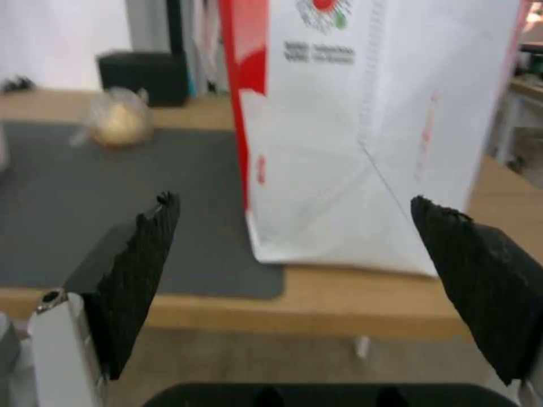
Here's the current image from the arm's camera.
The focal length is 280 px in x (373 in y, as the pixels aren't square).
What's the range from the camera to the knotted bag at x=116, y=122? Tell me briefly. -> Roughly 50.5 cm from the viewpoint.
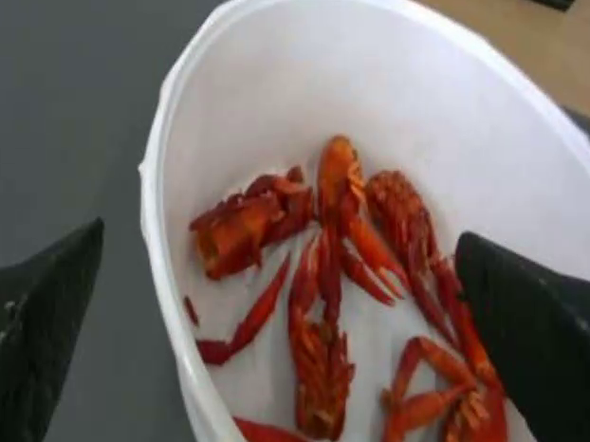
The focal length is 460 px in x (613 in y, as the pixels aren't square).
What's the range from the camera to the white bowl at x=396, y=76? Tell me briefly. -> Roughly 29.1 cm from the viewpoint.
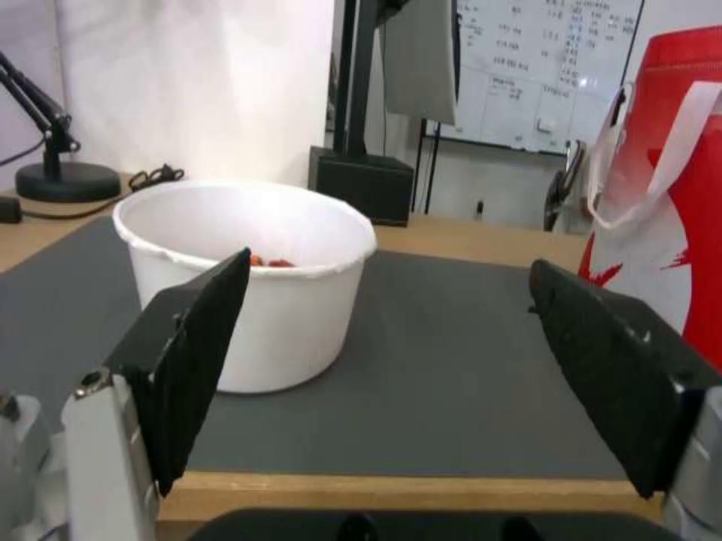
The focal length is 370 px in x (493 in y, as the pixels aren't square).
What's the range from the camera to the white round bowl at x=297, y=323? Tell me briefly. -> Roughly 28.5 cm from the viewpoint.
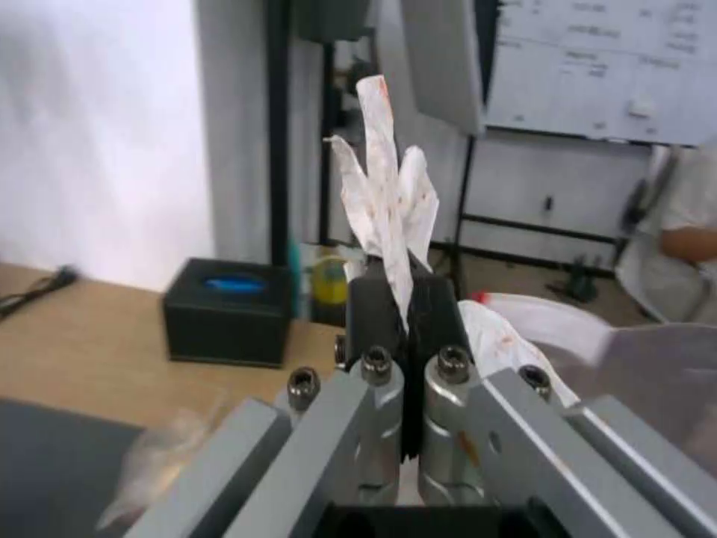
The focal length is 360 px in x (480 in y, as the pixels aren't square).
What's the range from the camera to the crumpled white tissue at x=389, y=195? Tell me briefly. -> Roughly 13.1 cm from the viewpoint.
